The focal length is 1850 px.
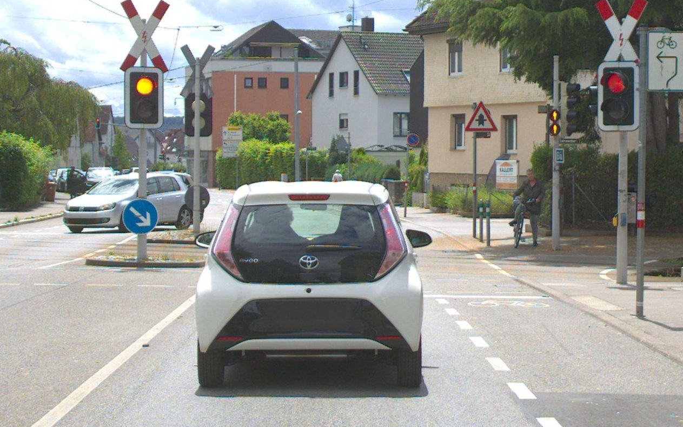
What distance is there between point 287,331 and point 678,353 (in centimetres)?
479

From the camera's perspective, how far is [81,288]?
24549mm

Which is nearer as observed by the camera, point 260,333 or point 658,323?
point 260,333

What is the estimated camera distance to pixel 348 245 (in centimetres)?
1273

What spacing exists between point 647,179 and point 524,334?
23934mm

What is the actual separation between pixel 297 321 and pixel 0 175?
56.8 m

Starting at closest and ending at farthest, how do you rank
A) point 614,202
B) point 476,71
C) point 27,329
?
point 27,329 → point 614,202 → point 476,71

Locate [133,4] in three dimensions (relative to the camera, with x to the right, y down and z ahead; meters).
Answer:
(-3.42, -3.42, 30.44)

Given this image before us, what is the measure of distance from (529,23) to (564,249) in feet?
15.8

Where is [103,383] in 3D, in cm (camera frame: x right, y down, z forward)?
(-173, 122, 1346)

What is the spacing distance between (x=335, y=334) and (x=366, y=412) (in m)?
0.83

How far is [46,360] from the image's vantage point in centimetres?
1512

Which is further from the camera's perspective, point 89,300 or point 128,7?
point 128,7

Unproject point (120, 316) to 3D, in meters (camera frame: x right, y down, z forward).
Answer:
(-2.35, 1.09, 19.74)

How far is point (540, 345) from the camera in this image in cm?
1677

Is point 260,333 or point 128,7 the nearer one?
point 260,333

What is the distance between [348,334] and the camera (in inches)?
495

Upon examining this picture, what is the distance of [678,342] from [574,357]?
1.87 metres

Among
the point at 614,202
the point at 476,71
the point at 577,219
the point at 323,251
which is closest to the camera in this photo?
the point at 323,251

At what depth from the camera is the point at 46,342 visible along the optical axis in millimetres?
16802

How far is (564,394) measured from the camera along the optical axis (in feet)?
42.7

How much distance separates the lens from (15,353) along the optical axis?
15.8 m

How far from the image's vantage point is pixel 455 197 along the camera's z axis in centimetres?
6769
